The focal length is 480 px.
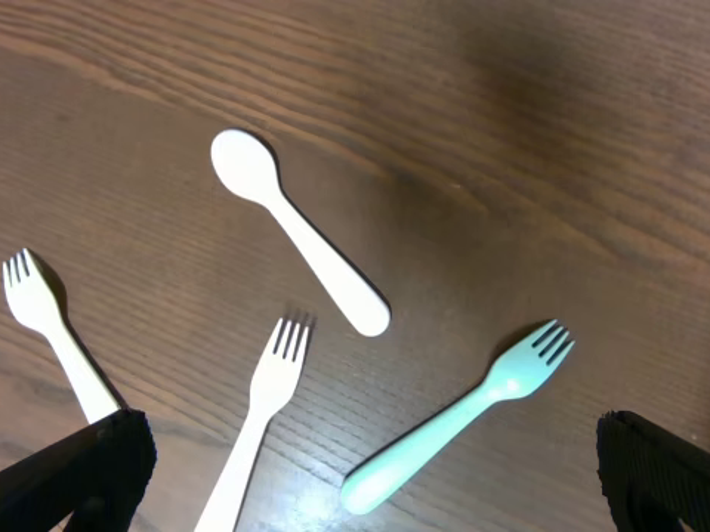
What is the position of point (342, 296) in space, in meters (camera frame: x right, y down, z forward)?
(-0.007, 0.018, 0.284)

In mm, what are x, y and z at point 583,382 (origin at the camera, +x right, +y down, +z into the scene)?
(130, 66, 267)

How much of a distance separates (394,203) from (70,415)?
0.236 m

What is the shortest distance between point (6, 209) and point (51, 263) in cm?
5.0

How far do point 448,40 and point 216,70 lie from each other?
151mm

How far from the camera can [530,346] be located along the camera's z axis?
0.867 feet

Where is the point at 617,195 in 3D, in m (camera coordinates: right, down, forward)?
(0.156, -0.042, 0.279)

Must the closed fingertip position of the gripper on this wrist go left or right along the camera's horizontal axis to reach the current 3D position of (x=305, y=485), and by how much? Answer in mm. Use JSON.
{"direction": "left", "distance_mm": 30}

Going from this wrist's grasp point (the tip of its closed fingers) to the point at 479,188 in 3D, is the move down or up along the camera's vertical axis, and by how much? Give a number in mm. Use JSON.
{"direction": "up", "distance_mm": 81}

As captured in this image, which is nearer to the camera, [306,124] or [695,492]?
[695,492]

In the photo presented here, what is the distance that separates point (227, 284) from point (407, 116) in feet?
0.499

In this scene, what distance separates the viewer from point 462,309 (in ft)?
0.917

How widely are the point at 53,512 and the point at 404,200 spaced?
245 millimetres

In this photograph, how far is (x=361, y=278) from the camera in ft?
0.933

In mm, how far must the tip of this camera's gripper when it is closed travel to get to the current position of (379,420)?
189

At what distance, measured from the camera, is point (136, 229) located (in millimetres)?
306

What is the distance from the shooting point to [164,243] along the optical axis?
0.993 feet

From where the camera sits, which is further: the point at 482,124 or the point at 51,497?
the point at 482,124

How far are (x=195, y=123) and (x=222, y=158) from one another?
0.109 feet

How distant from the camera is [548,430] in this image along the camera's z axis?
0.873ft

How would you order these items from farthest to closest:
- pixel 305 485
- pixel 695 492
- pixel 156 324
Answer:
pixel 156 324 → pixel 305 485 → pixel 695 492

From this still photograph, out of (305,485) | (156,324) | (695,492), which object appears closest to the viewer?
(695,492)

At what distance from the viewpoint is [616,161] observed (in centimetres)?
28.2

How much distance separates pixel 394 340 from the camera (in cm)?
28.1

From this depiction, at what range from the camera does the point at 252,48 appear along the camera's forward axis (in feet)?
1.031

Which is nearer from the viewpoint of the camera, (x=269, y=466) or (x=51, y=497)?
(x=51, y=497)

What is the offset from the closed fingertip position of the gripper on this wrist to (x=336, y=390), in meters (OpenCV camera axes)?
(-0.012, 0.039, 0.185)
